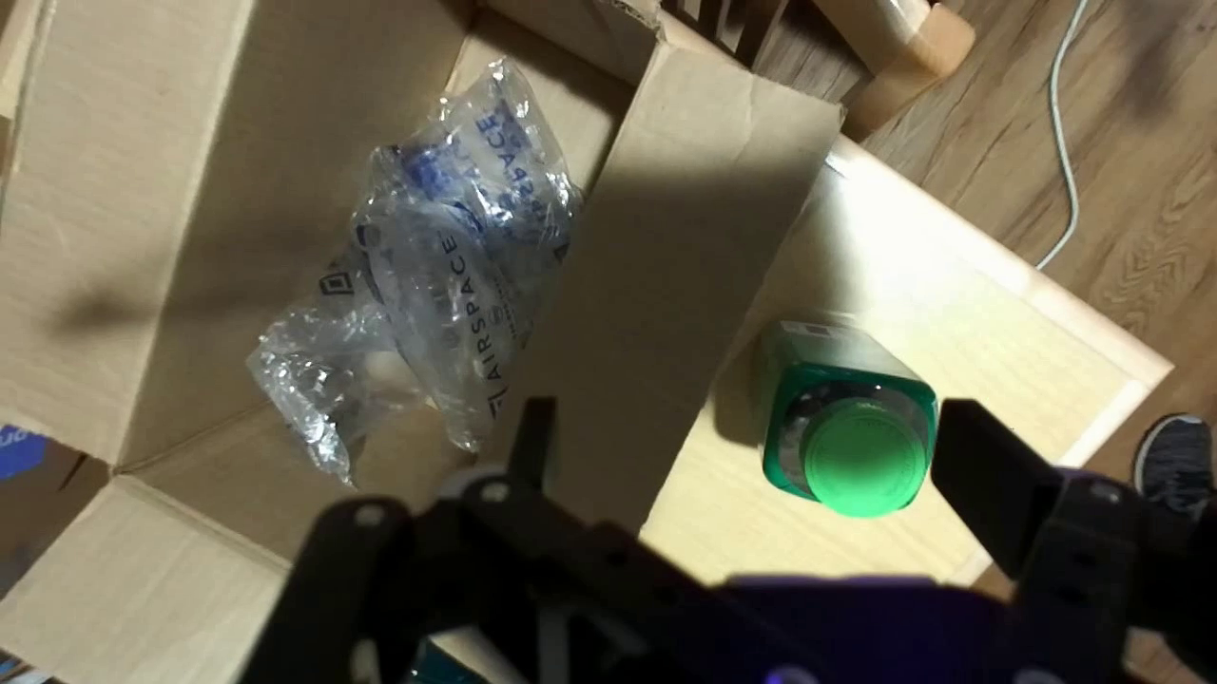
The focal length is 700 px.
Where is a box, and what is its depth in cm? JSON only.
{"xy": [209, 107], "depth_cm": 30.5}
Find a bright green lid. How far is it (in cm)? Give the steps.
Pixel: (863, 449)
Edge pixels: (809, 424), (915, 495)
Apparent size = sqrt((915 - 809)**2 + (495 - 424)**2) = 128 px
Physical size ~ 6.1 cm
Depth = focal length * physical size / apparent size = 700 * 6.1 / 128 = 33.4 cm
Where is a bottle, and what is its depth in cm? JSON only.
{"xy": [847, 407], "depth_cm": 34.2}
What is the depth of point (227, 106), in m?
0.31
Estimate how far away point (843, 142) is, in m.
0.50
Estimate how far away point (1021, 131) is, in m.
1.19
